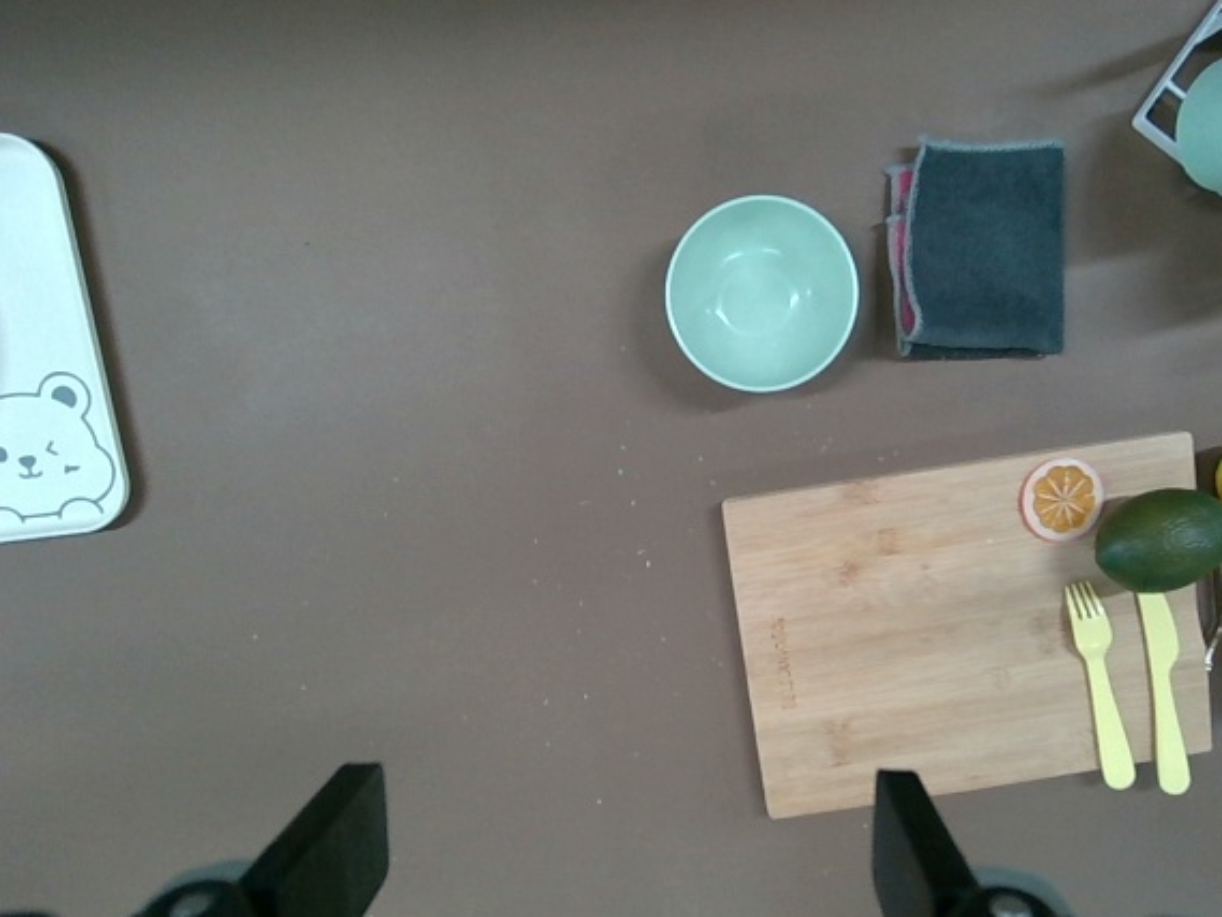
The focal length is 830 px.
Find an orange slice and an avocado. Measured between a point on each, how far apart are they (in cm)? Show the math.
Orange slice: at (1062, 492), depth ≈ 57.2 cm
Avocado: at (1162, 537), depth ≈ 52.7 cm
Offset in the image plane ≈ 5.3 cm
Depth offset = 57.2 - 52.7 = 4.5 cm
Distance = √(offset in the image plane² + depth offset²) = √(5.3² + 4.5²) = 7.0 cm
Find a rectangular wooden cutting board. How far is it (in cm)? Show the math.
Position in the image: (898, 600)
Edges: (956, 466), (1002, 783)
Apparent size = √((1002 - 956)² + (783 - 466)²) = 320 px
Physical size ≈ 23.7 cm
Distance = focal length · physical size / apparent size = 830 · 23.7 / 320 = 61.5 cm
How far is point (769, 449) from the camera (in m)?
0.58
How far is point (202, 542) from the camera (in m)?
0.58
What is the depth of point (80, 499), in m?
0.57
